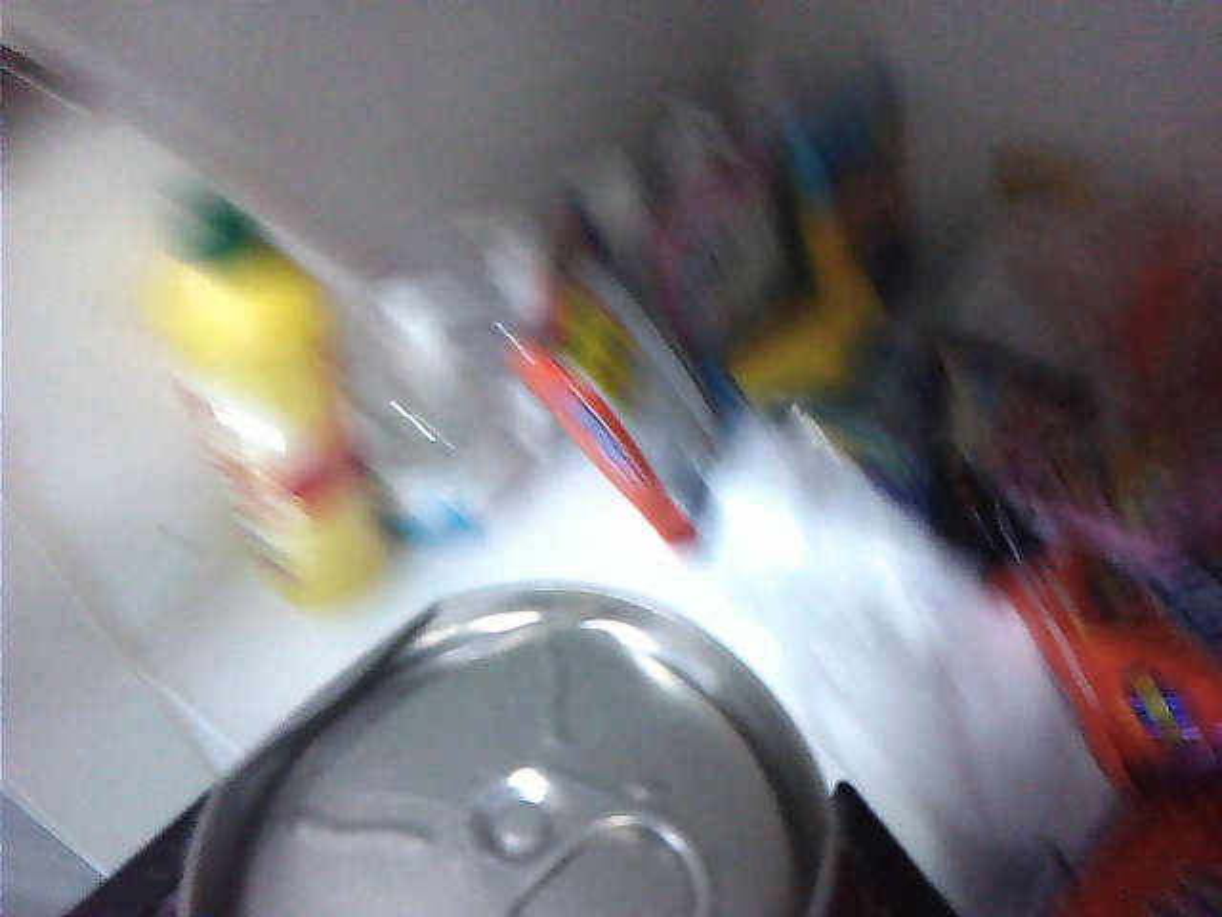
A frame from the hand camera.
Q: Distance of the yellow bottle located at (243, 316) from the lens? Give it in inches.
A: Depth: 12.8 in.
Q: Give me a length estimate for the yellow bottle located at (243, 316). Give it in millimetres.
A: Roughly 200 mm.
